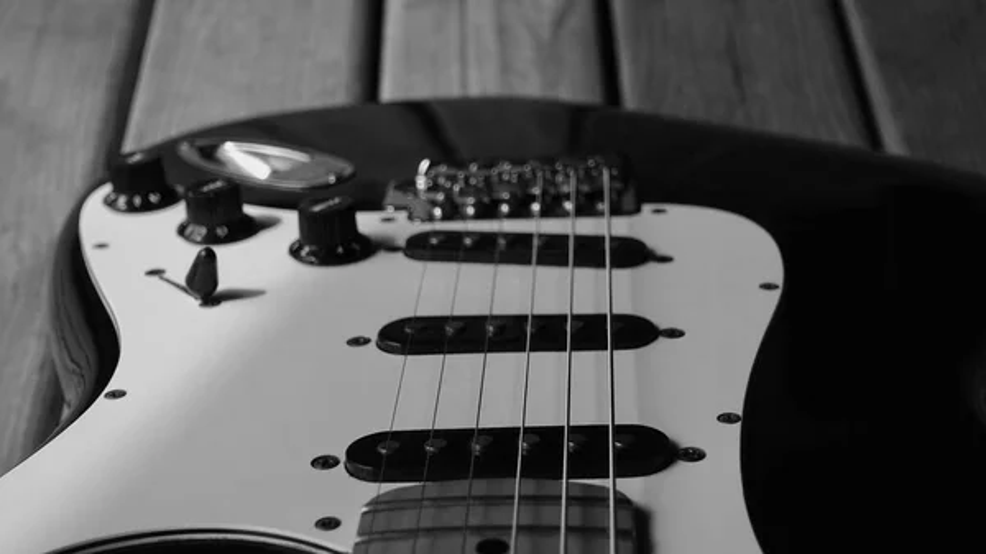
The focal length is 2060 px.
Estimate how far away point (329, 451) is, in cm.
46.7
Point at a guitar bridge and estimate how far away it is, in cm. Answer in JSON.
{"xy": [516, 188], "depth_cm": 60.5}
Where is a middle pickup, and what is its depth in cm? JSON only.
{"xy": [515, 334], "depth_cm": 51.7}
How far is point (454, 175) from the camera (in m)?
0.612
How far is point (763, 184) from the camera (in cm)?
60.8
